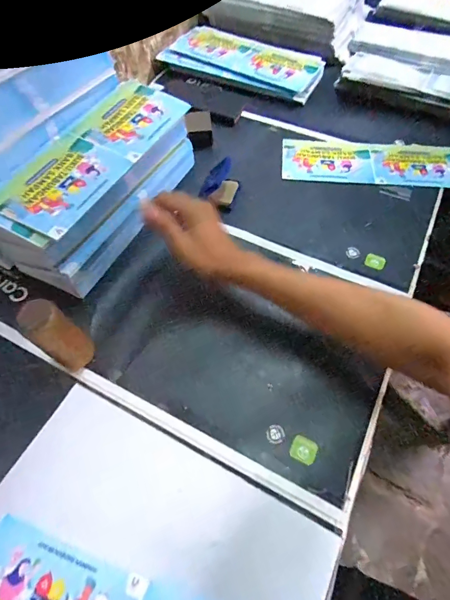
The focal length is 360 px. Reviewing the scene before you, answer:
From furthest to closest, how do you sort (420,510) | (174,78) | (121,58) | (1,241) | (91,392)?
1. (420,510)
2. (174,78)
3. (121,58)
4. (1,241)
5. (91,392)

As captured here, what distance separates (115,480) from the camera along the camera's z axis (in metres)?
0.369

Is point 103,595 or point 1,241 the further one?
point 1,241

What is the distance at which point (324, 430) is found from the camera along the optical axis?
400mm

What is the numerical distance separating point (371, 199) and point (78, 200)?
0.464 m

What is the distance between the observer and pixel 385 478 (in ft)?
3.604

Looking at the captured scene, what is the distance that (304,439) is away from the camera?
398 millimetres

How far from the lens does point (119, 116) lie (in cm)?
53.5

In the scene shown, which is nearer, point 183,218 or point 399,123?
point 183,218

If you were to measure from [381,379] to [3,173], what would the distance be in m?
0.538

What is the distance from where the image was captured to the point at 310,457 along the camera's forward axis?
38.6cm

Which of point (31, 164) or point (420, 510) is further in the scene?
point (420, 510)

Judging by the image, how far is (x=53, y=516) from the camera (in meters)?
0.346

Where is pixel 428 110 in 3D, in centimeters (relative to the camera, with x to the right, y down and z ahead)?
(38.9, -36.1, 68.8)

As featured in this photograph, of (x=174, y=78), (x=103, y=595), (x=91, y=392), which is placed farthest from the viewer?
(x=174, y=78)

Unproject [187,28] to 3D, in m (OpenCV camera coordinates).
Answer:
(-0.088, -0.640, 0.850)

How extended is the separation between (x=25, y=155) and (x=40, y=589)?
492 millimetres

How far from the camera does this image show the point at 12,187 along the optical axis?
1.581 ft

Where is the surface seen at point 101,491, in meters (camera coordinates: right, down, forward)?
(-0.124, 0.192, 0.362)

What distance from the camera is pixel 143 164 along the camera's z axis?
52.0 cm

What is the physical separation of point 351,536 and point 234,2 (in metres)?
1.401

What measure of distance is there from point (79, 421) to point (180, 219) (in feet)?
0.813

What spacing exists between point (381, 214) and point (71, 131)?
0.499 metres
